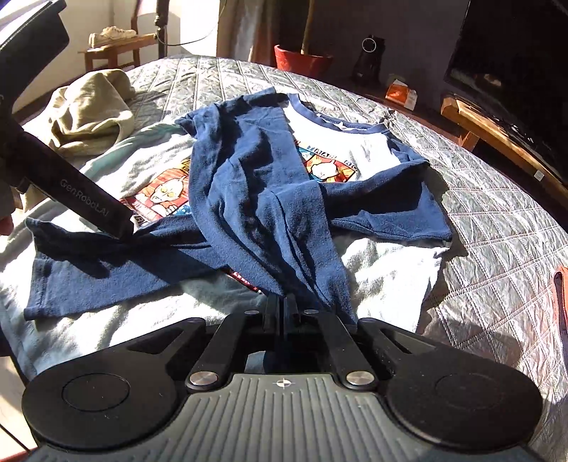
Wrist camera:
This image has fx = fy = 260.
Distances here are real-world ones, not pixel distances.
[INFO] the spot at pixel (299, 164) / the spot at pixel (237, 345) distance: 244 millimeters
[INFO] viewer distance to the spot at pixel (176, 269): 185 millimeters
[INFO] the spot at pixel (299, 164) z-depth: 287 millimeters
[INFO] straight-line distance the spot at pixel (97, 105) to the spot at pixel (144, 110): 86 millimeters
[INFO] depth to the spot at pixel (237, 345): 75 millimeters
